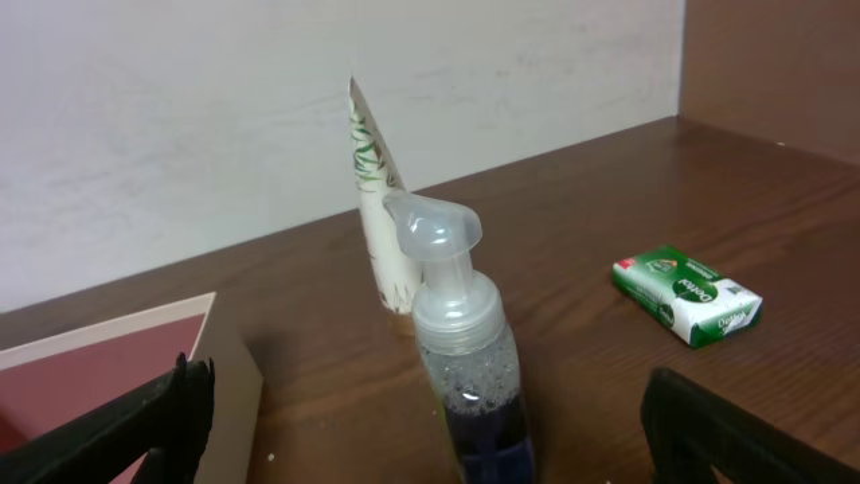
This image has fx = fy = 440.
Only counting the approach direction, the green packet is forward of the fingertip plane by 18 cm.
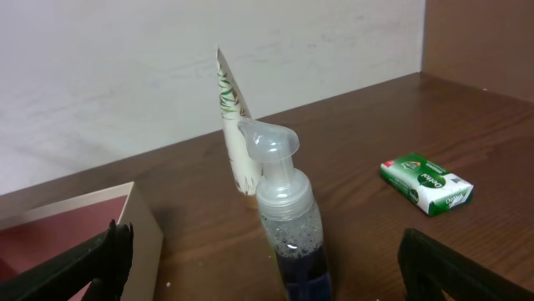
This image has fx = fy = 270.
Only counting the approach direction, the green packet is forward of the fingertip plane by 18 cm.
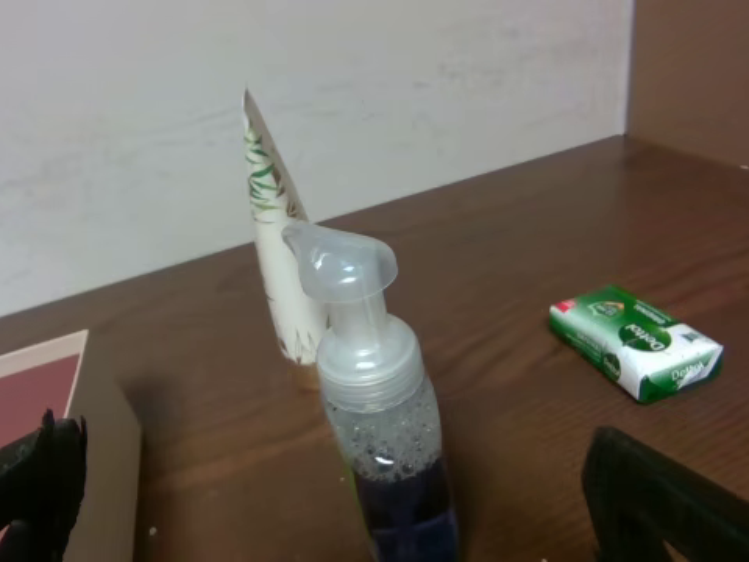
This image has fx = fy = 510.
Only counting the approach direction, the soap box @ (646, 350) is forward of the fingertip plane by 18 cm.
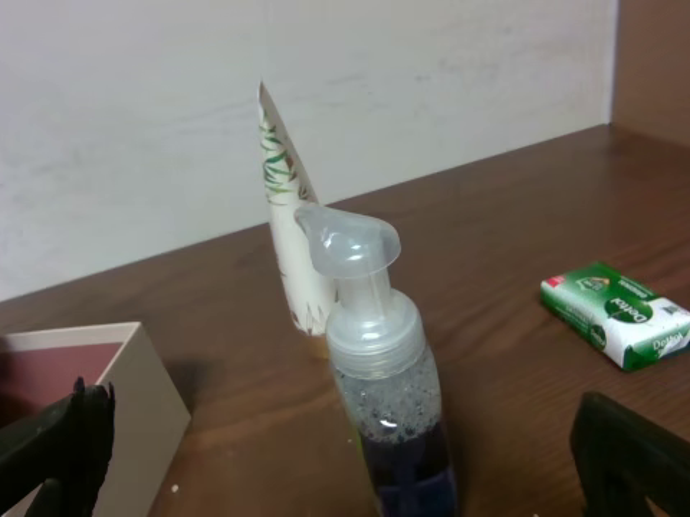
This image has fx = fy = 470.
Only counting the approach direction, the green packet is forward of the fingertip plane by 18 cm.
